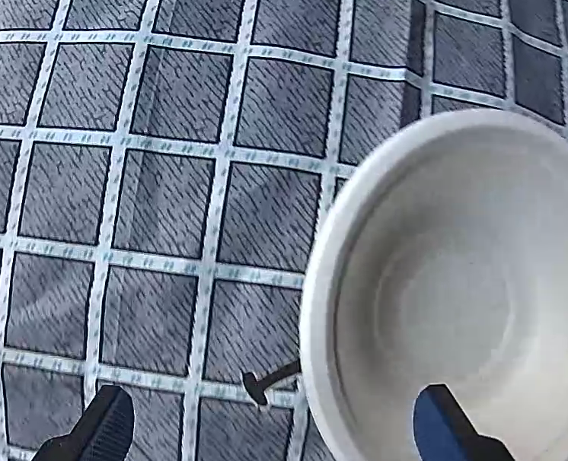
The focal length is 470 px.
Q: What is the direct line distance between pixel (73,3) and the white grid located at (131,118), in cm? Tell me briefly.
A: 6 cm or so.
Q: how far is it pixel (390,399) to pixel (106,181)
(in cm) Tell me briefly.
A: 12 cm
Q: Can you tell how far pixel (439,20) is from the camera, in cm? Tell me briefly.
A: Around 17 cm.
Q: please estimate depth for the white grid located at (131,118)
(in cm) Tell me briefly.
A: 15 cm or so.
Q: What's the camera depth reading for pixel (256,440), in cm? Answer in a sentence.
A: It's 15 cm away.
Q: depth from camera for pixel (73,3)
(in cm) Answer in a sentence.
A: That's 15 cm.
